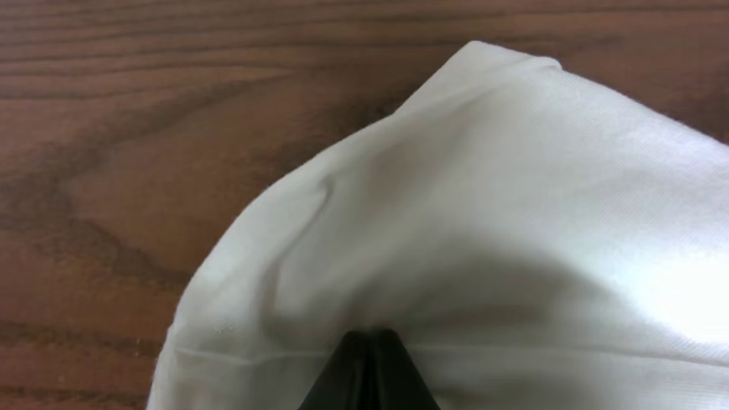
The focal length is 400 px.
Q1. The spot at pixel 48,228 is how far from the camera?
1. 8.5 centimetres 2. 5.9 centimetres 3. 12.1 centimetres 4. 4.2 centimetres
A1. 3

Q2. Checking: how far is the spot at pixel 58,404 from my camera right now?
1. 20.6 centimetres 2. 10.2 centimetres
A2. 2

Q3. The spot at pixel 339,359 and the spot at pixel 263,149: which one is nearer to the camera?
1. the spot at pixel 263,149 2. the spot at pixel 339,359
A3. 2

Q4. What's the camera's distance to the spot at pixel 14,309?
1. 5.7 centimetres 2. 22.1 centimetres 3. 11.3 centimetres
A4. 3

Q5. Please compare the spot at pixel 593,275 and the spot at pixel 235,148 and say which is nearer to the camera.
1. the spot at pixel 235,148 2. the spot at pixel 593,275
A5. 2

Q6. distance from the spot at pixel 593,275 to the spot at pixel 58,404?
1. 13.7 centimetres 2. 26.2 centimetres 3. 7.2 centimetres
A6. 1

